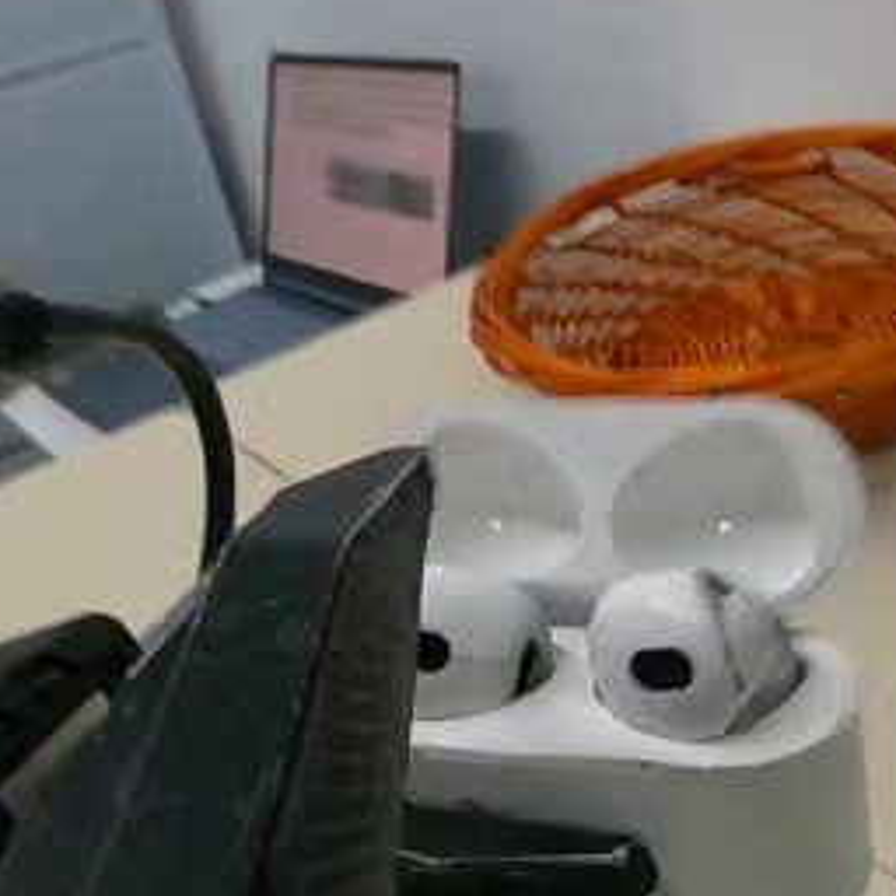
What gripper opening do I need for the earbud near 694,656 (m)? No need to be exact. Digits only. 0.02
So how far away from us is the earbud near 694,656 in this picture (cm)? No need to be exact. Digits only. 12
